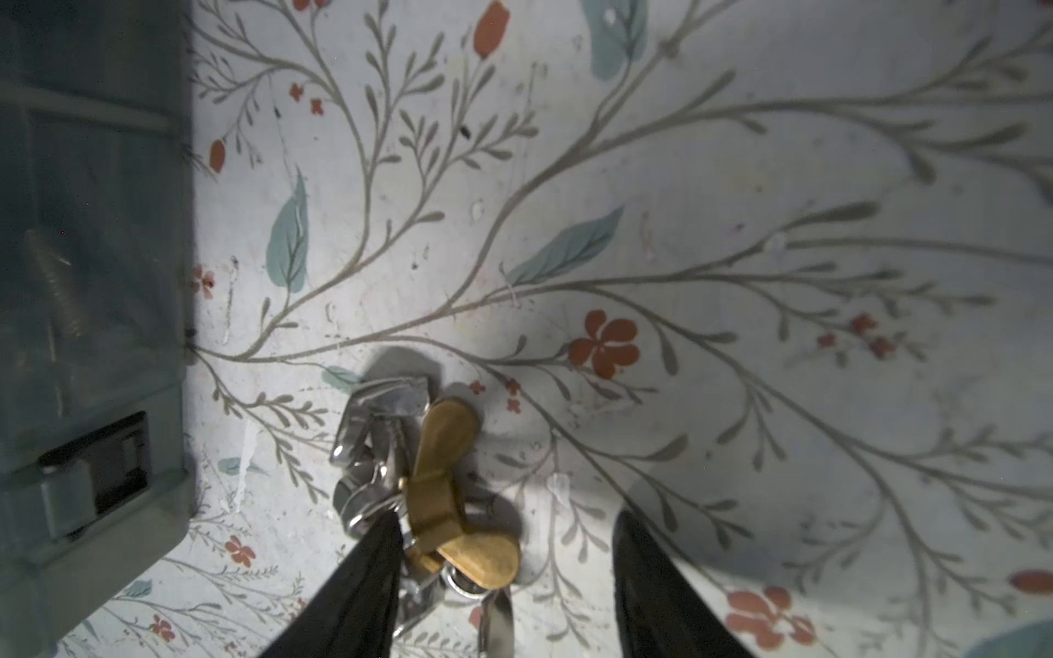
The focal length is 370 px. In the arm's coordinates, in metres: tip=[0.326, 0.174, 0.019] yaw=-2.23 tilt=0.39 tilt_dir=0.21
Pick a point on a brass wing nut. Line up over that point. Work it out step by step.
Brass wing nut: pixel (445, 484)
Going straight down, the gripper lands at: (514, 504)
Error right in the image: about -0.016 m
Error up in the image: about 0.011 m
Image right, in the arm's axes = (cos(yaw), sin(yaw)) = (cos(-2.23), sin(-2.23)) = (-0.612, -0.790)
Image up, in the arm's axes = (-sin(yaw), cos(yaw)) = (0.790, -0.612)
Move = error right * image right + error up * image up = -0.016 * (-0.612, -0.790) + 0.011 * (0.790, -0.612) = (0.018, 0.006) m
New position = tip + move = (0.326, 0.174) + (0.018, 0.006) = (0.344, 0.180) m
Length of the move = sqrt(0.018^2 + 0.006^2) = 0.019 m
Lined up before the move (within 0.02 m)? 0.019 < 0.02, so yes
